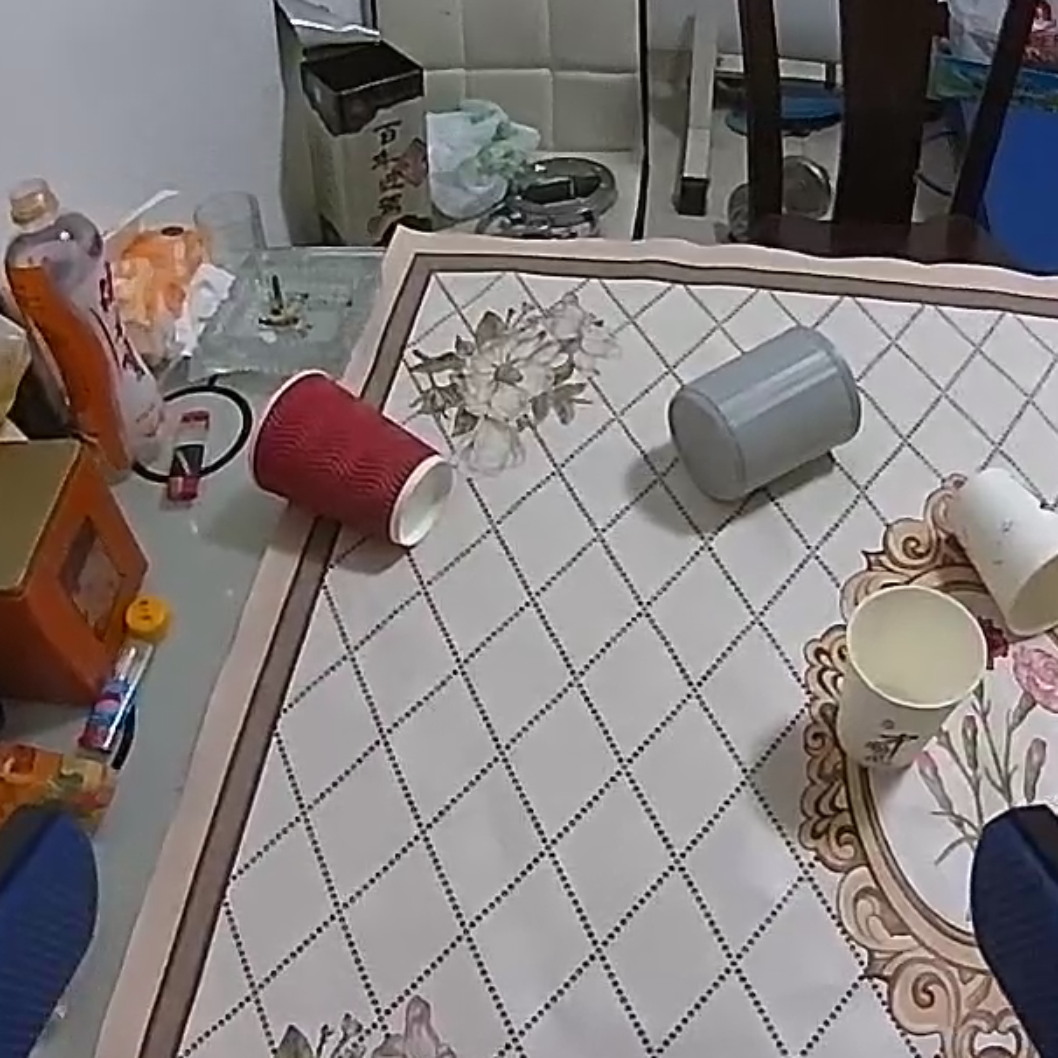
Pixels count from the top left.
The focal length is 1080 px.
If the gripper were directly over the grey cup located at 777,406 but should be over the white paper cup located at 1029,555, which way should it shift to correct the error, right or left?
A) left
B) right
B)

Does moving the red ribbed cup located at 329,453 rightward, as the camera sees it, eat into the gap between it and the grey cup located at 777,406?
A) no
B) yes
B)

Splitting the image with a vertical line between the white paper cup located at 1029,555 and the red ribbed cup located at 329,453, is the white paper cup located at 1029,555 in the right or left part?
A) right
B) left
A)

